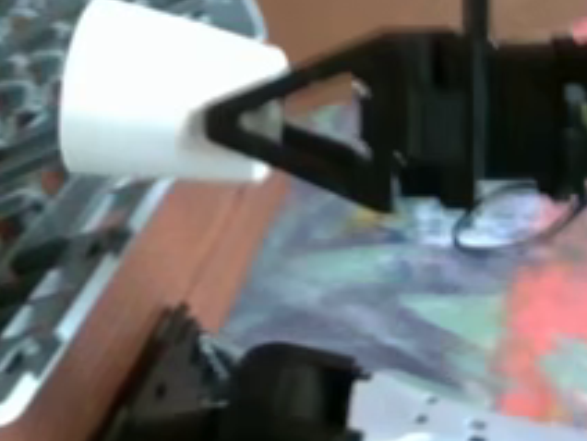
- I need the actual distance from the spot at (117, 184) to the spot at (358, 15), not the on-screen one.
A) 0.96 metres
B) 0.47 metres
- B)
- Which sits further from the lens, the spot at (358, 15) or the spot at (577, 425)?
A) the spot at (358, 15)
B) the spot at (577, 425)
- B)
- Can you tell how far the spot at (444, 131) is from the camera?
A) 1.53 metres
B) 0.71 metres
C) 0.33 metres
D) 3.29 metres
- C)
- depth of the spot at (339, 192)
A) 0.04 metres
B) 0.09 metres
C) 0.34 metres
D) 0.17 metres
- C)
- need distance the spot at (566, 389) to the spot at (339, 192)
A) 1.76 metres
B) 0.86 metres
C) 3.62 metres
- B)
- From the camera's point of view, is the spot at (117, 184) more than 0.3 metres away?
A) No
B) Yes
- B)
